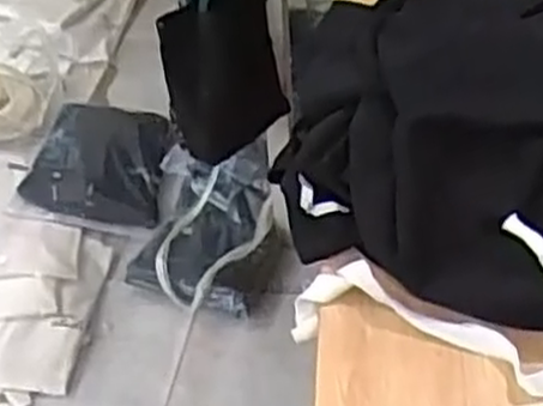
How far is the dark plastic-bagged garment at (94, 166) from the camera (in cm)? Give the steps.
Endpoints: (17, 186), (159, 186)
Actual size ~ 28.4 cm
Size in the image = 159 - 17 = 142 px
Focal length ~ 920 px
Distance from the camera = focal length * actual size / size in the image = 920 * 28.4 / 142 = 184.0 cm
